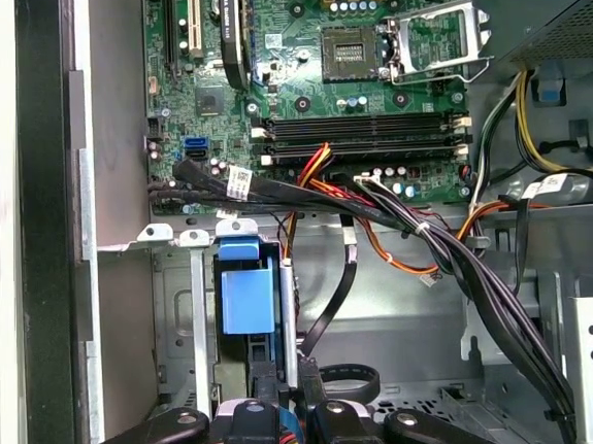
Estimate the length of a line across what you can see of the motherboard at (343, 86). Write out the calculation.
Real size ≈ 24.2 cm
Edge pixels: (146, 86), (464, 86)
Size in the image = 464 − 146 = 318 px
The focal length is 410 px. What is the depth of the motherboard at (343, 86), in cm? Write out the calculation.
Distance from the camera = focal length × real size / size in the image = 410 × 24.2 / 318 = 31.2 cm
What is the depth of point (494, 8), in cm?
27.7
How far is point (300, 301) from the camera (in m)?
0.32
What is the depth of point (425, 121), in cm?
30.4
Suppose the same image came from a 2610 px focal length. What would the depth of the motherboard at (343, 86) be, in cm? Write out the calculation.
Distance from the camera = focal length × real size / size in the image = 2610 × 24.2 / 318 = 198.6 cm
